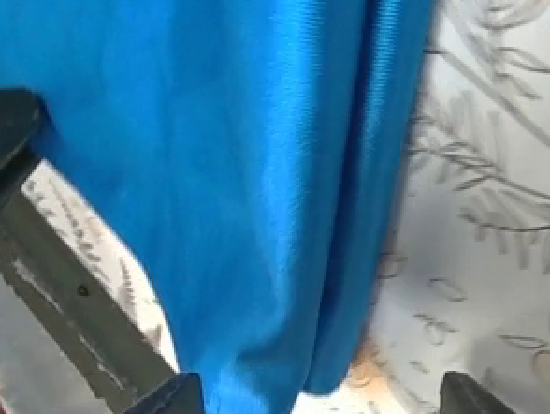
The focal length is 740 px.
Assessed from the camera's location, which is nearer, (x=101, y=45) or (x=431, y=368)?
(x=431, y=368)

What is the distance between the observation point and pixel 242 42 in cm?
12.7

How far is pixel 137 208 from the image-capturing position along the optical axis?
21.4 centimetres

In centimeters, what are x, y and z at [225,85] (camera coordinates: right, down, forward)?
(-1.0, -2.4, 15.1)

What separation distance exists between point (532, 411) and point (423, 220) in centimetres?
4.4

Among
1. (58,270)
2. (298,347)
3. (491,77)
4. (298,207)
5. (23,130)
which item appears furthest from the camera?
(58,270)

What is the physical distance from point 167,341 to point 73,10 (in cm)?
13.0

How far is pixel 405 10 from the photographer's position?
112 millimetres

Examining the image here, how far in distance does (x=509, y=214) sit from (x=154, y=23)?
3.64 inches

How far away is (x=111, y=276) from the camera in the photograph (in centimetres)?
29.0

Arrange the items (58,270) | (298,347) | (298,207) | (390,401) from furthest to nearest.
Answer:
(58,270), (390,401), (298,347), (298,207)

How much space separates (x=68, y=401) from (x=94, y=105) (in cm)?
33.1

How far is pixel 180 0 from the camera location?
0.517 feet

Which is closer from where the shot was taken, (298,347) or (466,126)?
(466,126)

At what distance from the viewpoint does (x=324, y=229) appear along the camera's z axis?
13.6 centimetres

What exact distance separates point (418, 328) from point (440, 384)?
1.5cm

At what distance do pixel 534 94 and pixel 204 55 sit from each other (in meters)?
0.075

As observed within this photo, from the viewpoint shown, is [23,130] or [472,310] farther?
[23,130]

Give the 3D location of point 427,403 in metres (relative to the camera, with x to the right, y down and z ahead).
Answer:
(0.036, 0.046, 0.166)

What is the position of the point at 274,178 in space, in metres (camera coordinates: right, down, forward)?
(0.000, -0.005, 0.132)

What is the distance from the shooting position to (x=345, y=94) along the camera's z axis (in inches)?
4.79

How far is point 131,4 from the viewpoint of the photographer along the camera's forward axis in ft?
0.575

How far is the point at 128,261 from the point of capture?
26.7 centimetres
